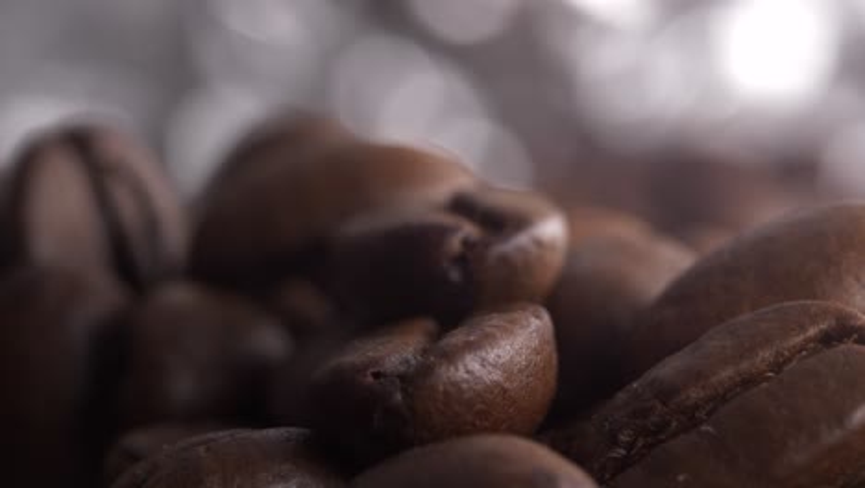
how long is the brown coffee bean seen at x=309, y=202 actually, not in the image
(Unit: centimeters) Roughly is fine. 1
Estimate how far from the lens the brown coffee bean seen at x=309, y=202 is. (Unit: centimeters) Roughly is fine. 7
